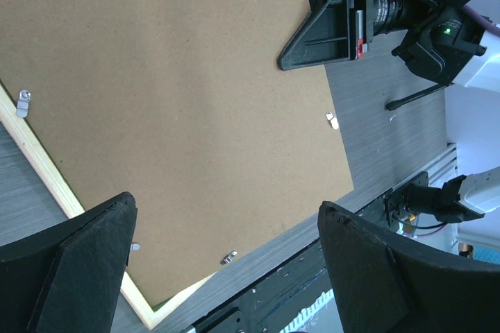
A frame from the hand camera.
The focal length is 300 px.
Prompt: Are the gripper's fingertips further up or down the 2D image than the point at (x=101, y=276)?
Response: Up

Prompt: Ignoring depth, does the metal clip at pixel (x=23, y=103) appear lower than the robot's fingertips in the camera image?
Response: No

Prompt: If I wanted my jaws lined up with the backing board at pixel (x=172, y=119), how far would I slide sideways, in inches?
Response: Left 2.4 in

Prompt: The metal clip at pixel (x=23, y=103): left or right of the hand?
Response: Left

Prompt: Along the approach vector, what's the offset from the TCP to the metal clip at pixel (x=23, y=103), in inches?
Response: 4.9 in

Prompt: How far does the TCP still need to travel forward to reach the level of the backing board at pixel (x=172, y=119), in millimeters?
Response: 157 mm

